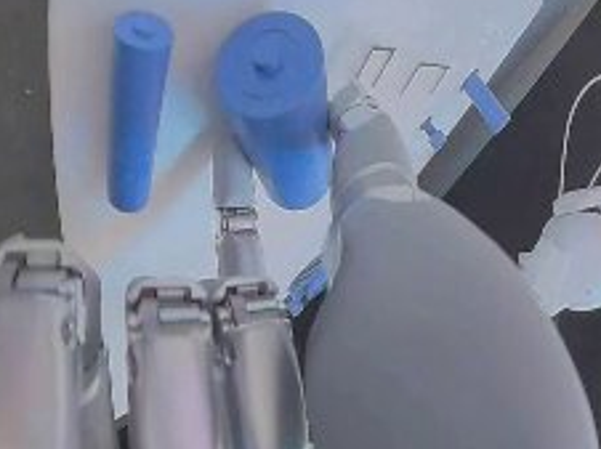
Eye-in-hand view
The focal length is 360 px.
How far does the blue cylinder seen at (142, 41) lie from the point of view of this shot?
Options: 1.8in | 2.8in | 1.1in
2.8in

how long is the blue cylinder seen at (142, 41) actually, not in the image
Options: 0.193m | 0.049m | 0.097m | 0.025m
0.049m

